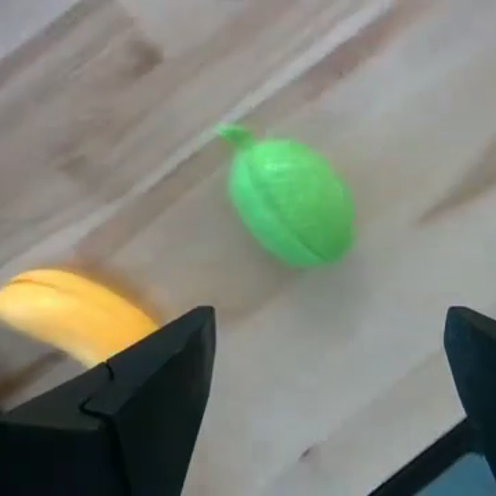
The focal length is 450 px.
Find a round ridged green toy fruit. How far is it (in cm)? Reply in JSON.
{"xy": [291, 197], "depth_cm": 20.8}
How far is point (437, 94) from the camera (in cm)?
24.6
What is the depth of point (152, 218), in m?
0.231
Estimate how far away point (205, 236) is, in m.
0.237
